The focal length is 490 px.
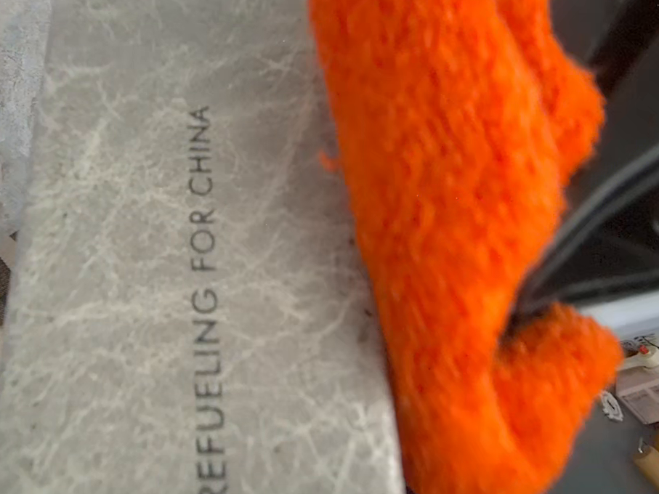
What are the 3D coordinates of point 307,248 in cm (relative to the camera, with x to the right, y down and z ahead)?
(-0.5, 0.0, 8.7)

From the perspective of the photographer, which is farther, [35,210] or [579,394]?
[579,394]

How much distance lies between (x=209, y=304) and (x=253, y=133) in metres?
0.033

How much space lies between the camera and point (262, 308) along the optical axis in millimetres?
81

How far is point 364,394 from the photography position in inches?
3.18

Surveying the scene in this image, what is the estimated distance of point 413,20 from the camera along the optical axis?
0.230ft

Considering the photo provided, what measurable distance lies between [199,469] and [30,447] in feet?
0.081

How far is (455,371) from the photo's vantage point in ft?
0.268

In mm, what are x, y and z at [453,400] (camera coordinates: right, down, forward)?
(17, 21, 83)

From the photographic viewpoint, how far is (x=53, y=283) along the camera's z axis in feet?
0.239

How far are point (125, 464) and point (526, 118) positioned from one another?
0.071m

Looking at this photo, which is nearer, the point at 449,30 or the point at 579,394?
the point at 449,30

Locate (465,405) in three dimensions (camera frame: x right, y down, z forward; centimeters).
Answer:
(1.9, 2.2, 8.3)

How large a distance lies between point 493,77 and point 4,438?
8.3 centimetres

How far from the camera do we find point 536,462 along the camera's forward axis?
99mm

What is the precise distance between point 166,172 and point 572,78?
66mm

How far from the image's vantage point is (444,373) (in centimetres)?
8.2

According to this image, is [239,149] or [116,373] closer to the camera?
[116,373]

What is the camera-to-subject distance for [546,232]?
3.07 inches

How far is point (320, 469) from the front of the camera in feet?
0.246
